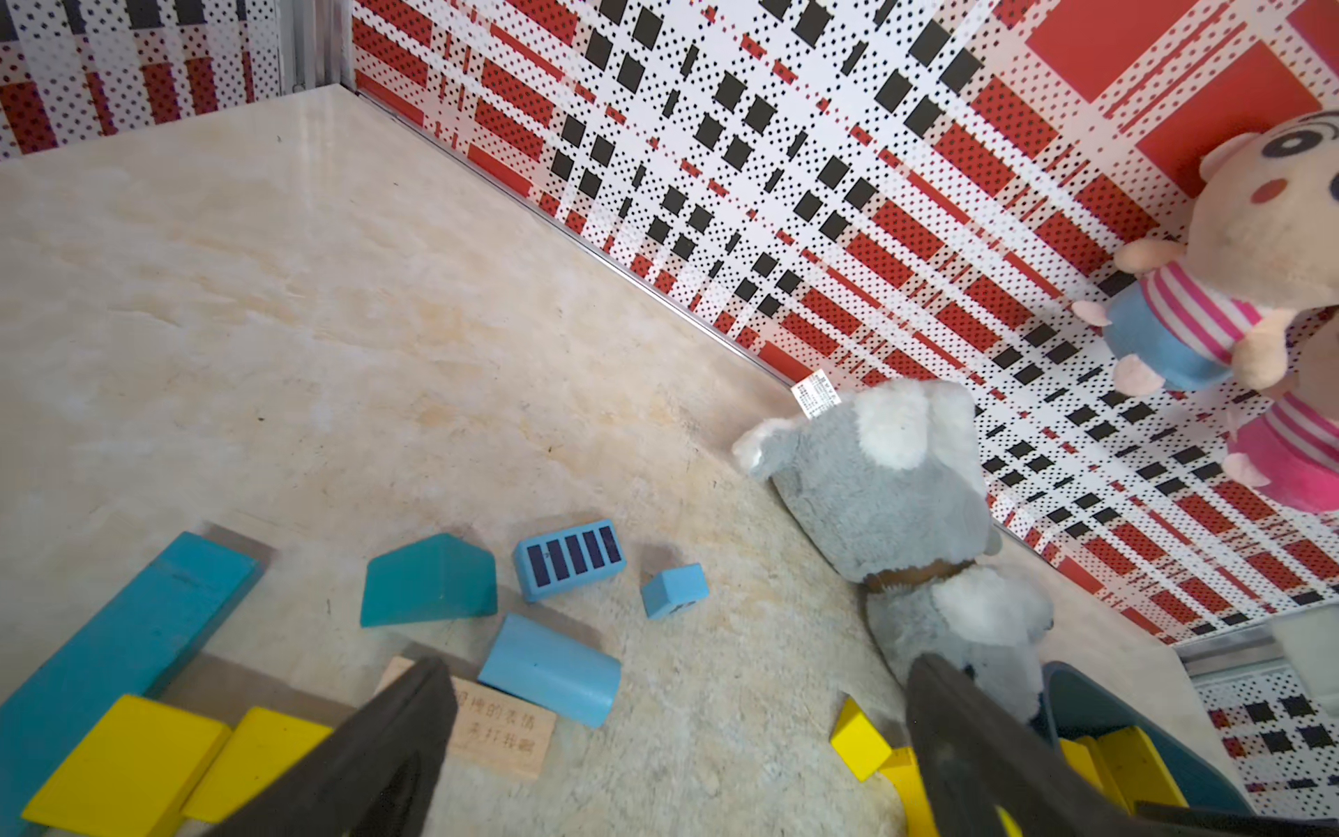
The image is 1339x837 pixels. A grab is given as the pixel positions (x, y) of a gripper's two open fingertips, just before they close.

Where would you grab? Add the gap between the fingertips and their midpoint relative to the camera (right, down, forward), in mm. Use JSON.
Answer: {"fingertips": [[434, 647], [437, 530]], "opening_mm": 53, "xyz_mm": [-116, 78, 227]}

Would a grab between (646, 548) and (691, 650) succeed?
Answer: Yes

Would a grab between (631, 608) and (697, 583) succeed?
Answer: Yes

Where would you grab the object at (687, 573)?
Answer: [[658, 564], [677, 635]]

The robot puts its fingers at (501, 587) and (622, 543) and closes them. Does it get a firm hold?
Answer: Yes

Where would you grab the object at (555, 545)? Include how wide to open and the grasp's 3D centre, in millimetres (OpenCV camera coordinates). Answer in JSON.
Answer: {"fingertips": [[554, 520], [582, 611]], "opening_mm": 52, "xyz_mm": [-62, 80, 269]}

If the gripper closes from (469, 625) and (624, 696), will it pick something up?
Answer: Yes

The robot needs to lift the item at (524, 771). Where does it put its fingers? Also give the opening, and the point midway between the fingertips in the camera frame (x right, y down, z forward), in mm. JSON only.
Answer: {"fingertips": [[439, 687], [617, 721]], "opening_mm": 85, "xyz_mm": [-67, 127, 219]}

